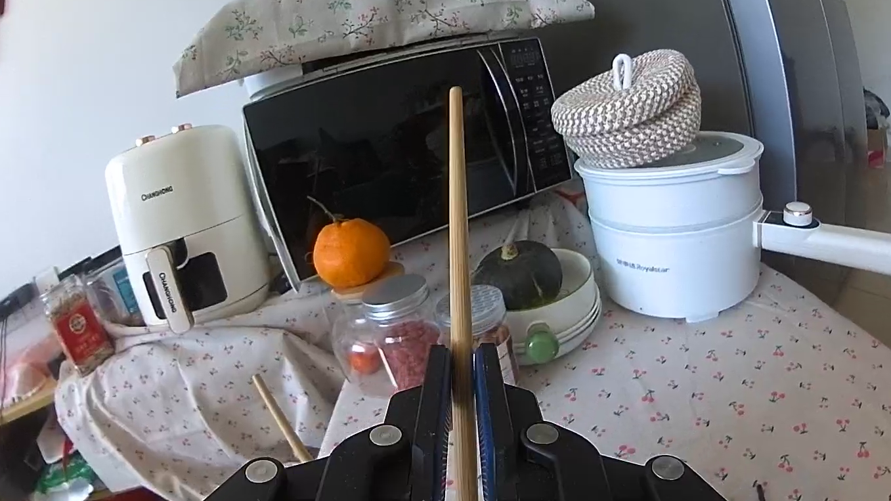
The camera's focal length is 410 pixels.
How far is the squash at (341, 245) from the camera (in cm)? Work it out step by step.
True size ~ 7.2 cm
Endpoints: (326, 282), (353, 218)
Size in pixels = sqrt((353 - 326)**2 + (282 - 218)**2) = 69 px
Distance = focal length * true size / size in pixels = 410 * 7.2 / 69 = 42.8 cm
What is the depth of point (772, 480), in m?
0.195
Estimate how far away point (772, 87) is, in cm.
40.4
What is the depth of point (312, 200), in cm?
48.3
